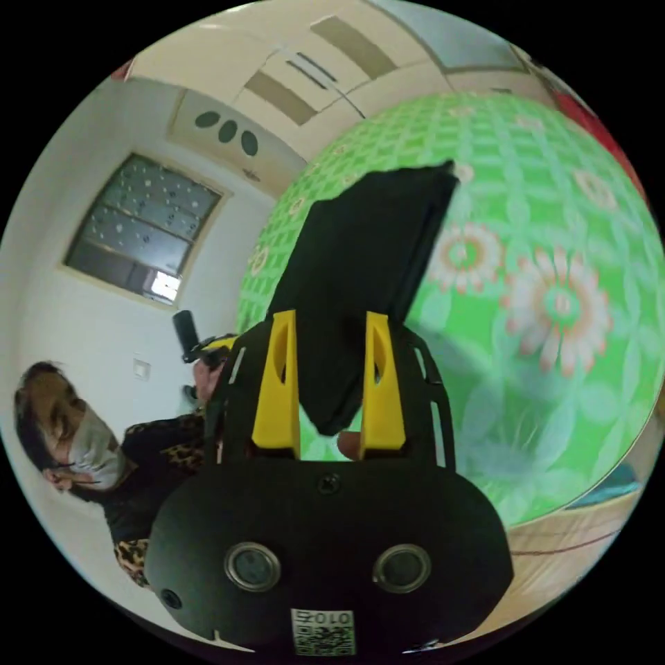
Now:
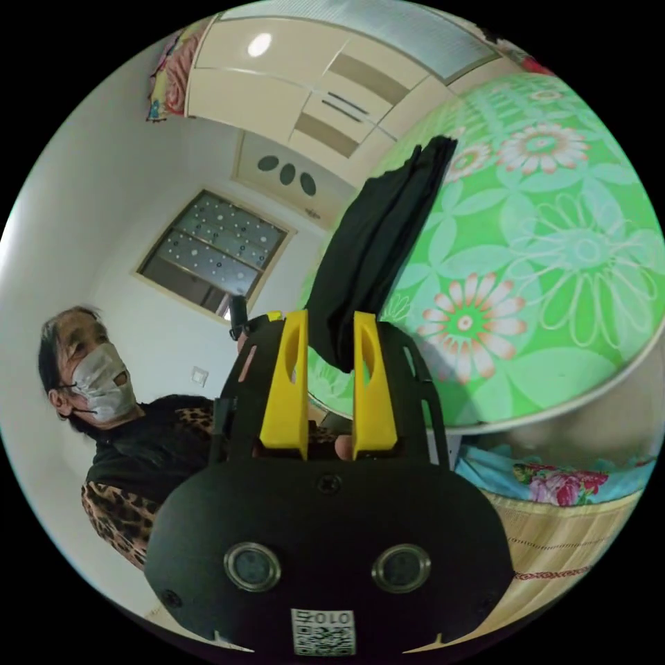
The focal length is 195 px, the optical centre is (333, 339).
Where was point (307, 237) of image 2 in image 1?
[245, 202]
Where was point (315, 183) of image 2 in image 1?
[257, 142]
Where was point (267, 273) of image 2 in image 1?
[199, 244]
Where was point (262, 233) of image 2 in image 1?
[193, 198]
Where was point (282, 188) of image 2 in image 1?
[219, 147]
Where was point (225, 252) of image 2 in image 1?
[152, 223]
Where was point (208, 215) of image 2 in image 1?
[134, 181]
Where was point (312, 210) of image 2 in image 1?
[251, 171]
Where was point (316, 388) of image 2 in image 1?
hidden
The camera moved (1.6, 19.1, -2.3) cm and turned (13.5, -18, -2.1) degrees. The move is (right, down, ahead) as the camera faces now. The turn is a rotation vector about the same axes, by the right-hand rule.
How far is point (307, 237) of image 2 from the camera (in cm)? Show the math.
Match in image 1: (245, 202)
Lens distortion: too large to triangulate
Depth by eye ≈ 224.6 cm
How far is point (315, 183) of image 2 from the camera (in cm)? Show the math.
Match in image 1: (257, 142)
Lens distortion: too large to triangulate
Depth by eye ≈ 166.7 cm
